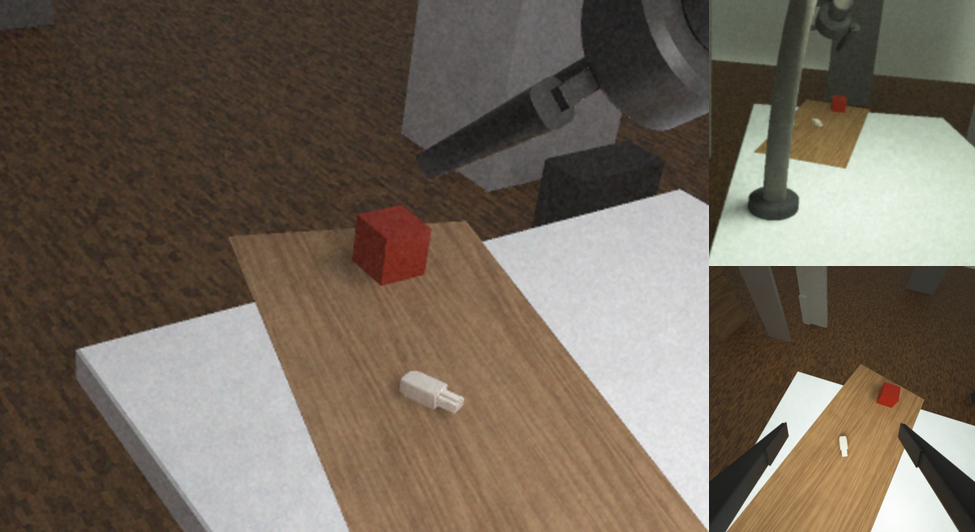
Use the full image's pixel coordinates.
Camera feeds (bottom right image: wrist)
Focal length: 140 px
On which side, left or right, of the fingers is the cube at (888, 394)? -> right
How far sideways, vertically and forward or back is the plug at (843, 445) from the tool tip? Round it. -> right: 0 cm; down: 14 cm; forward: 14 cm
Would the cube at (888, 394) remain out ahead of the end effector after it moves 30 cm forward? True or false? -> false
